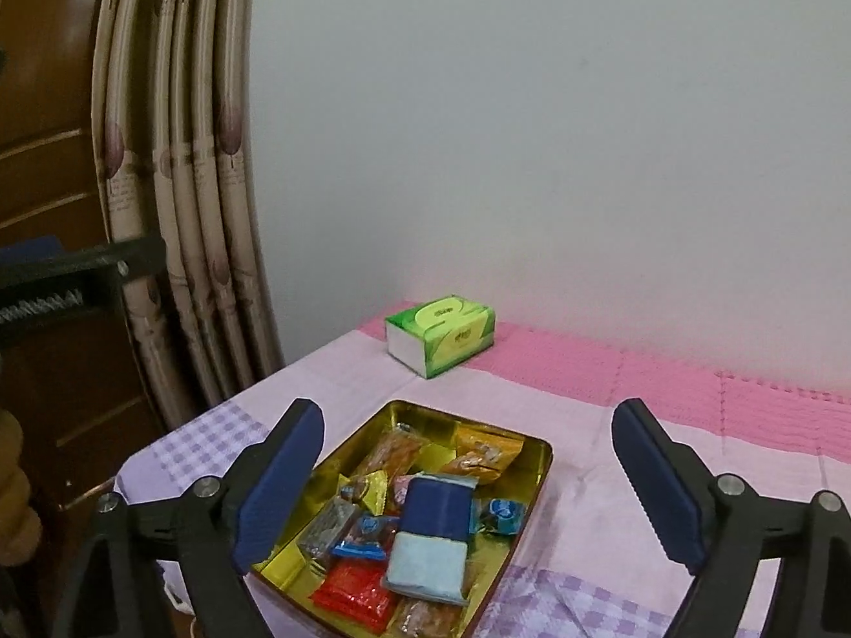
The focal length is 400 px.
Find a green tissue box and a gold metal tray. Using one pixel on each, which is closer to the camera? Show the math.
Green tissue box: at (441, 335), depth ≈ 52.8 cm
Gold metal tray: at (522, 492), depth ≈ 34.5 cm
Compare the depths: 34.5 < 52.8
Closer: gold metal tray
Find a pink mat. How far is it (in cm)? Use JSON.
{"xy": [793, 404], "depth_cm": 41.1}
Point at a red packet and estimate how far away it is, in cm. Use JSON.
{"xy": [357, 595], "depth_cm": 22.6}
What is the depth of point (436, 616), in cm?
21.0
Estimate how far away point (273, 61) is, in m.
0.78
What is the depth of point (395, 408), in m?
0.41
